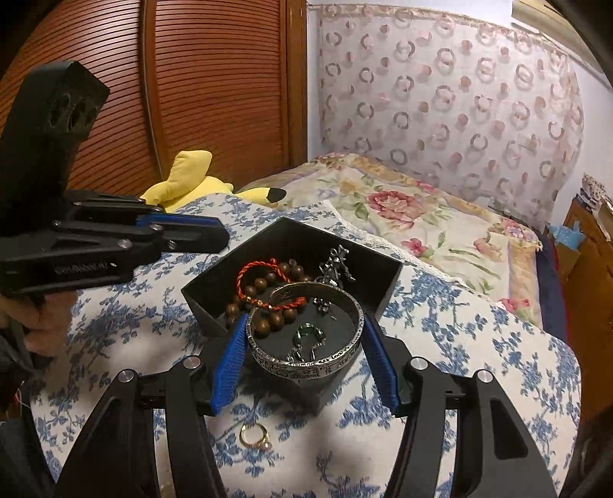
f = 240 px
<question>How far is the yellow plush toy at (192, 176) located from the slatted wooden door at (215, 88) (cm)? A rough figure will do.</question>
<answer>Around 49 centimetres.</answer>
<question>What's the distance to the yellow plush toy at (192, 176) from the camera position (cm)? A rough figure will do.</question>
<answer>About 57 centimetres from the camera.</answer>
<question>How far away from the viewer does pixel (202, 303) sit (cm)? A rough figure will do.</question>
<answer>Its depth is about 19 centimetres.</answer>
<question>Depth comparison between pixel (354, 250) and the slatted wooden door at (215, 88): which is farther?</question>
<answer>the slatted wooden door at (215, 88)</answer>
